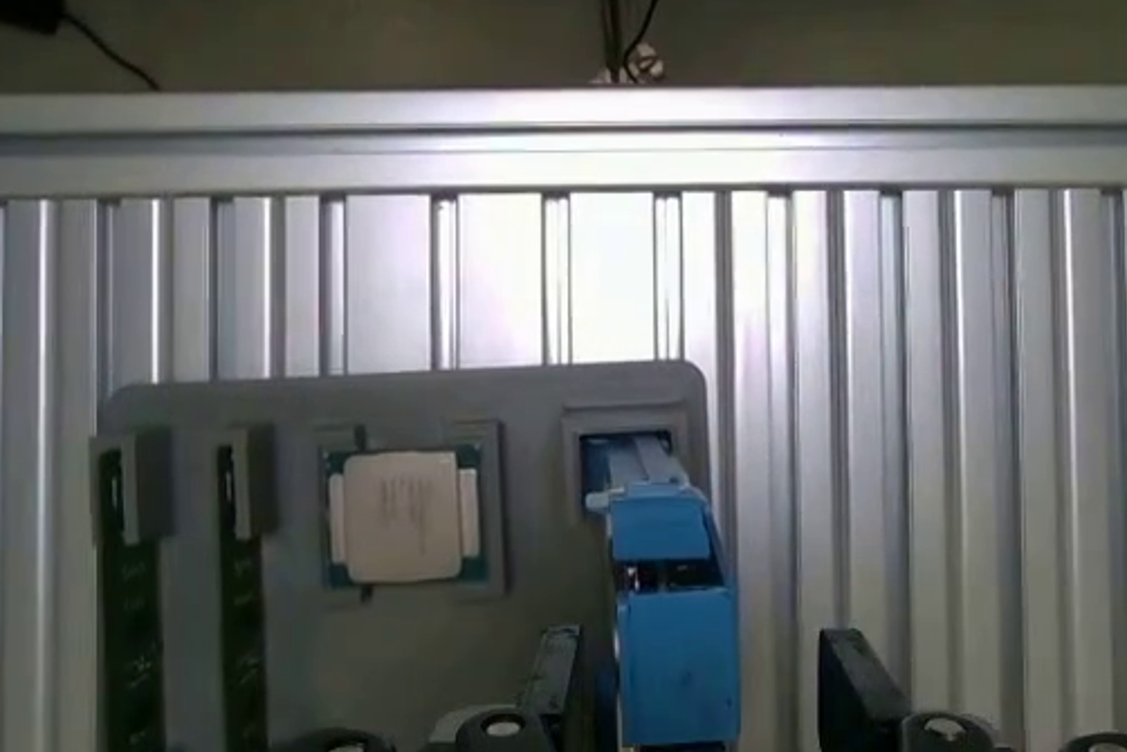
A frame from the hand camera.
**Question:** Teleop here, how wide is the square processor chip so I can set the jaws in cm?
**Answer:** 4.9 centimetres

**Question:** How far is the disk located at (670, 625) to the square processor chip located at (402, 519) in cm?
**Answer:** 15.8 centimetres

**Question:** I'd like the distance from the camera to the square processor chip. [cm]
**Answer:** 28.4 centimetres

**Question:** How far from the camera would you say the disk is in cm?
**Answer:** 14.8 centimetres

